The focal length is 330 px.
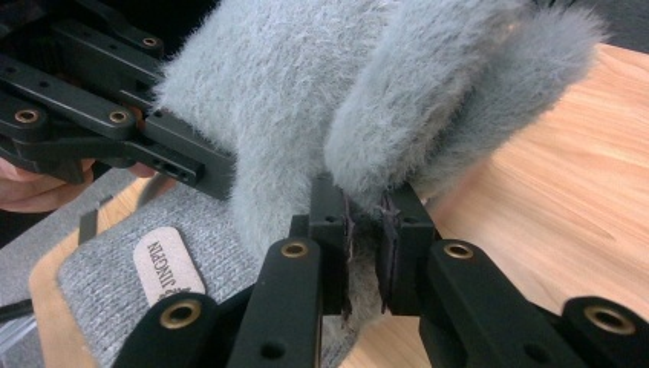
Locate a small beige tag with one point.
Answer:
[164, 270]

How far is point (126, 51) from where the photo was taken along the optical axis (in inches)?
5.24

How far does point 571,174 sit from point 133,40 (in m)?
0.316

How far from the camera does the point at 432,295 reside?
0.232 feet

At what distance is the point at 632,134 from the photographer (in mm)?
274

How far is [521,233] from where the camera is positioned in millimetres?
256

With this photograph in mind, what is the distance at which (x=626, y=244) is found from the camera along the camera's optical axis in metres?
0.233

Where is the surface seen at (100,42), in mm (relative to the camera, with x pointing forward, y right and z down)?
(129, -87, -55)

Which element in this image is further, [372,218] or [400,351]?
[400,351]

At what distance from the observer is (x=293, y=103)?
10.8cm

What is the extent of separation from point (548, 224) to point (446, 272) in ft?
0.802

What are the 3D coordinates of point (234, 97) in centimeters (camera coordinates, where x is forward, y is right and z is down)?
(11.6, -3.1, -3.0)

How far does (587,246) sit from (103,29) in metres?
0.322

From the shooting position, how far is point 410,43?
3.00 inches

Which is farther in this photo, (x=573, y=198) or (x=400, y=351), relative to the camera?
(x=573, y=198)

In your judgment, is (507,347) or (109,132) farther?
(109,132)

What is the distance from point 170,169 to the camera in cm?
11.8

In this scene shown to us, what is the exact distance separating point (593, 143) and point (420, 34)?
0.290 meters
